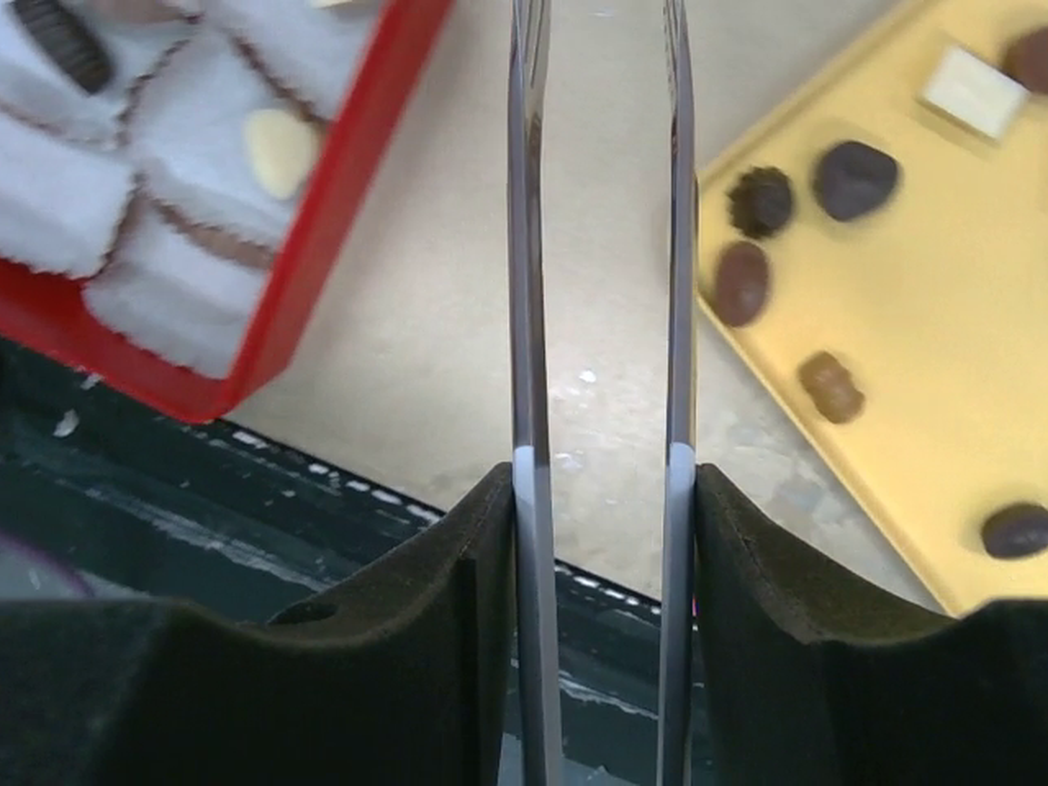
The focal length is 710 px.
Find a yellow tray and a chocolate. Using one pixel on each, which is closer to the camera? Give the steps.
Yellow tray: pixel (921, 290), depth ≈ 31.9 cm
Chocolate: pixel (858, 172), depth ≈ 27.9 cm
Compare the depths: 27.9 < 31.9
Answer: chocolate
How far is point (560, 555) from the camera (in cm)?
37.0
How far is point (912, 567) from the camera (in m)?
0.359
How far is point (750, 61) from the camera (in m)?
0.288
